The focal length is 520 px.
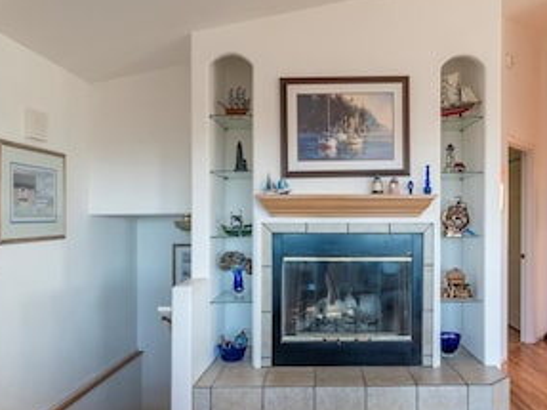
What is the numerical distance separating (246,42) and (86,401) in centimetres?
289

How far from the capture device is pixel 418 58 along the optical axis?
3.54 metres

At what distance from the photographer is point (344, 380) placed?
3.16 meters

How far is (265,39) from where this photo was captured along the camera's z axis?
3.68 metres

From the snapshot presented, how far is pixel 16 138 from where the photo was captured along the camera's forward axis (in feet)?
11.3

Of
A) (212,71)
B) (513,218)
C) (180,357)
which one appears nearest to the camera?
(180,357)

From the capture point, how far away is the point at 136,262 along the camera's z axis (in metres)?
5.08

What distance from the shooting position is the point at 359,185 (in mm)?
3557

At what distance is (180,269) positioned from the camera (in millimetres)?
4935

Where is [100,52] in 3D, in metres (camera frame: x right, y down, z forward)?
(-1.14, -1.01, 3.81)

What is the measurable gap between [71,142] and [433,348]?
3.01 meters

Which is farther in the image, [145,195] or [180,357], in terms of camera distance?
[145,195]

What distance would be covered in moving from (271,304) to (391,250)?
886 millimetres

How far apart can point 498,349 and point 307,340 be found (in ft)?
4.24

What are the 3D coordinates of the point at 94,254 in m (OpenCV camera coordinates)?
(-1.39, 0.41, 4.36)

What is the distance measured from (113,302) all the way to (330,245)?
7.14 feet

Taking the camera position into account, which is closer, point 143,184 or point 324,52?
point 324,52

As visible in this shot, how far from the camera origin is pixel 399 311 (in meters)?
3.47

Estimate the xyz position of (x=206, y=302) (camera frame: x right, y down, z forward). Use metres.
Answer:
(-0.42, 0.66, 3.54)

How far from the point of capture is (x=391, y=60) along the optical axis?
3.56 meters

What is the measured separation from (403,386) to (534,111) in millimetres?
3768

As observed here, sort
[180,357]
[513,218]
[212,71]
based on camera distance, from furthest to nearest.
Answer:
[513,218], [212,71], [180,357]

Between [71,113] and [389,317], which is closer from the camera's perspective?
[389,317]
